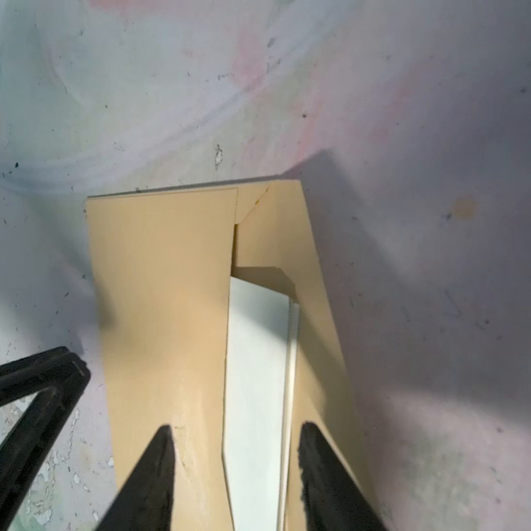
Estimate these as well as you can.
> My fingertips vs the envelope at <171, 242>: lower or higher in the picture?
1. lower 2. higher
1
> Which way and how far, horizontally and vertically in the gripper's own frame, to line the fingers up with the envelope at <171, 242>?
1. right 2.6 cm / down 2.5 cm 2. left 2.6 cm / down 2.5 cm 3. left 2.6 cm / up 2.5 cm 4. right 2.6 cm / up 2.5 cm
3
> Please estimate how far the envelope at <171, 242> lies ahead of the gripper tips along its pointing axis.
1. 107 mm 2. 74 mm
2
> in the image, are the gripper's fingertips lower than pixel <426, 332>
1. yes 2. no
1
